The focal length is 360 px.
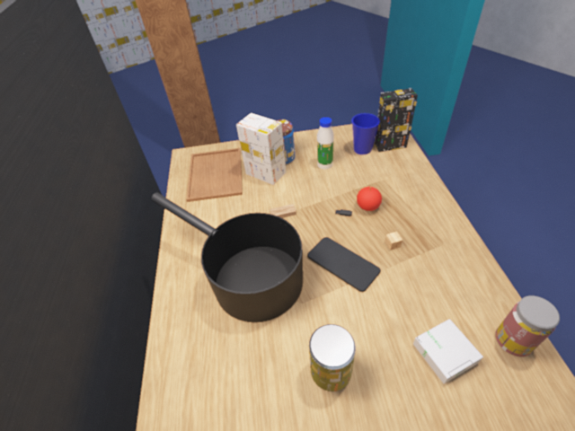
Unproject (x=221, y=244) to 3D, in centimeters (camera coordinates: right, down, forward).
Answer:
(-14.4, 6.4, 79.0)

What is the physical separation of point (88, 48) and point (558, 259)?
1.864 m

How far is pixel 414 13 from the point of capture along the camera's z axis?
1985 millimetres

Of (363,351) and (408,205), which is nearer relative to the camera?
(363,351)

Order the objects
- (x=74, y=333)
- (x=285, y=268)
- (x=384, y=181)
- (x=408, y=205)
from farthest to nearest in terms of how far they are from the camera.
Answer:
(x=384, y=181), (x=408, y=205), (x=285, y=268), (x=74, y=333)

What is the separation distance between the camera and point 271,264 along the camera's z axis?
2.685ft

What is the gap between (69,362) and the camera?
611 millimetres

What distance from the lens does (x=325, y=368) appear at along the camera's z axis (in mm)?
554

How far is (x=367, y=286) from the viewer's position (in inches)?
29.81

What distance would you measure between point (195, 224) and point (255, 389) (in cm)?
34.2

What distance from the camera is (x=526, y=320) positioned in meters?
0.579

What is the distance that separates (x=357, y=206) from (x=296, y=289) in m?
0.309

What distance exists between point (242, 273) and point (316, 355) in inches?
11.72

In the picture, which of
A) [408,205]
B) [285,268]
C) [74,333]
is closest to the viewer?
[74,333]

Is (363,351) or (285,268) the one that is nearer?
(363,351)

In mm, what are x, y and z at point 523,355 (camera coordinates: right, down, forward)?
(413, 245, 635)

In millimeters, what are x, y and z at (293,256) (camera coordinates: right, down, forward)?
(13, 92, 817)

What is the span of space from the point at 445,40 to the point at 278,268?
1.527m

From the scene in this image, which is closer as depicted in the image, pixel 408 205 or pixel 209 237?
pixel 209 237

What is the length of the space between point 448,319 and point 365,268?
18.9cm

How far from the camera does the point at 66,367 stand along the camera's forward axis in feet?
1.973

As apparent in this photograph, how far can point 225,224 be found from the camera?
77.1 centimetres

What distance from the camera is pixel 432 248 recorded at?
82.3 centimetres
